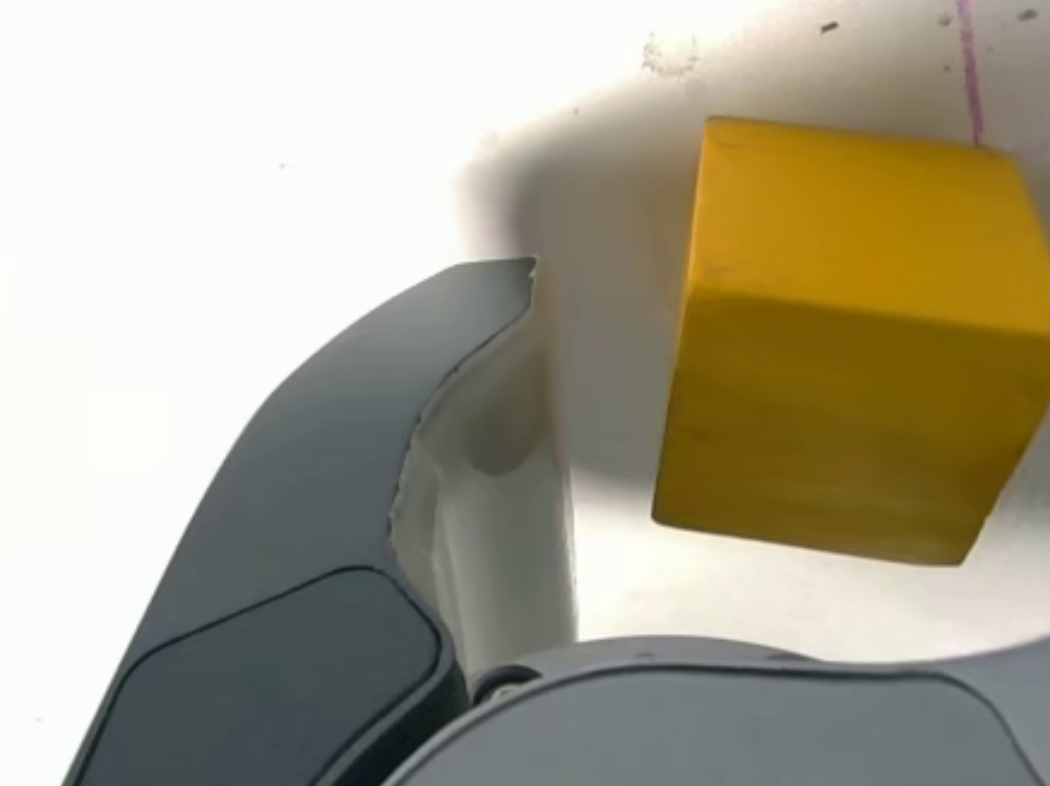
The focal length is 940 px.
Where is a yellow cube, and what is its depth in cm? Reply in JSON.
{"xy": [863, 335], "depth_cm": 9.4}
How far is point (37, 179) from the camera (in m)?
0.157
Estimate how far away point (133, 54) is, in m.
0.137
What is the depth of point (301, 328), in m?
0.169
